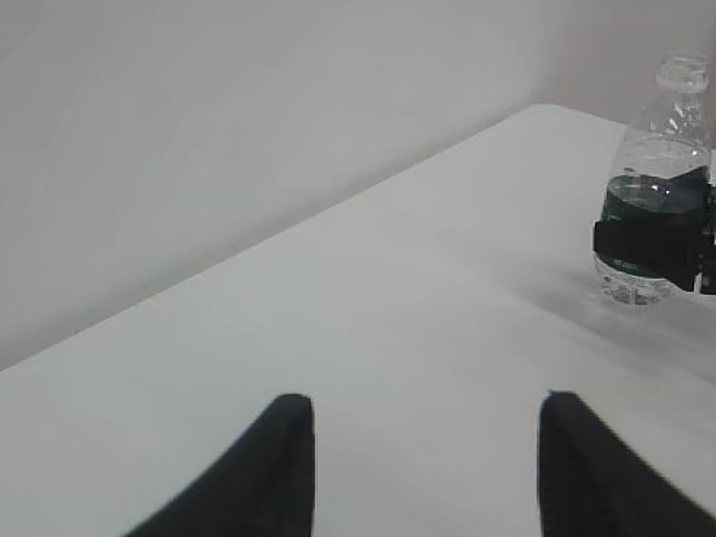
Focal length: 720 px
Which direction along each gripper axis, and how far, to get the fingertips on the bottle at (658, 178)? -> 0.154 meters right, 0.047 meters down and 0.355 meters forward
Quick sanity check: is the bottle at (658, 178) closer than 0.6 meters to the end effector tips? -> yes
